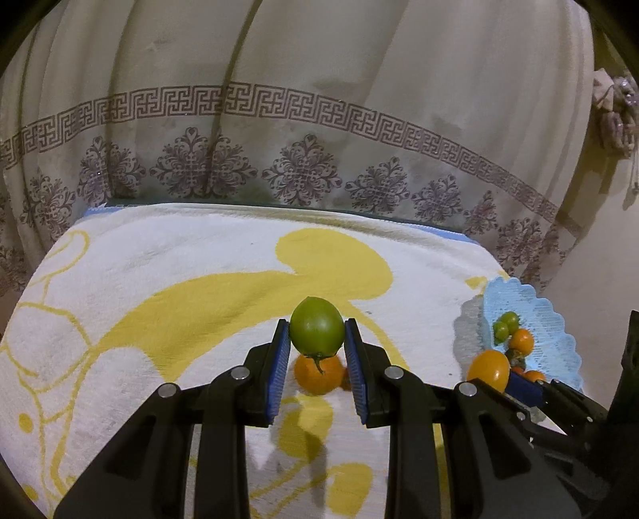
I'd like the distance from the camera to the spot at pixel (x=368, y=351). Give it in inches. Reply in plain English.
Estimated at 3.7 in.

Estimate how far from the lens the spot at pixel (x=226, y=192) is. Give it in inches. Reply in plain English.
It's about 15.2 in away.

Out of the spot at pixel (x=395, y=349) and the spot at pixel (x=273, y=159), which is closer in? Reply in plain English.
The spot at pixel (x=395, y=349) is the nearer one.

